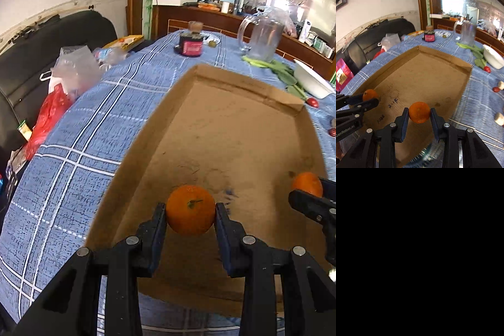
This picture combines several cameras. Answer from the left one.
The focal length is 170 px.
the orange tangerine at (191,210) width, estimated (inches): 1.3
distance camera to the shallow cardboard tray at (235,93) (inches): 10.6
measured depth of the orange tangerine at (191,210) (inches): 4.0
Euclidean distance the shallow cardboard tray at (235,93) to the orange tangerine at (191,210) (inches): 9.4
